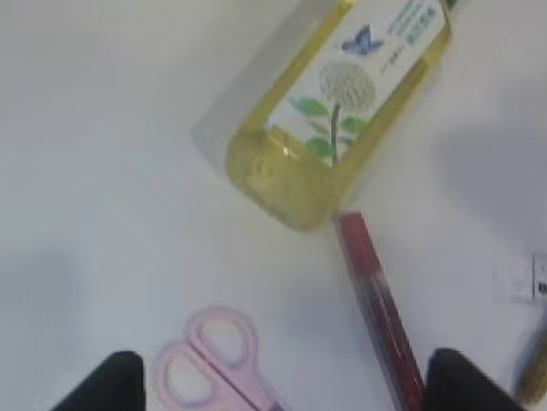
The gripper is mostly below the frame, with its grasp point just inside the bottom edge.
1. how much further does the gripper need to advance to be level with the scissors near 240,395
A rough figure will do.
About 16 centimeters
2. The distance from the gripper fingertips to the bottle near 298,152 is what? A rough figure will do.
About 19 centimeters
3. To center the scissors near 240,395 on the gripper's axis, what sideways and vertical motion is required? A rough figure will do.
2 centimeters to the left; 12 centimeters down
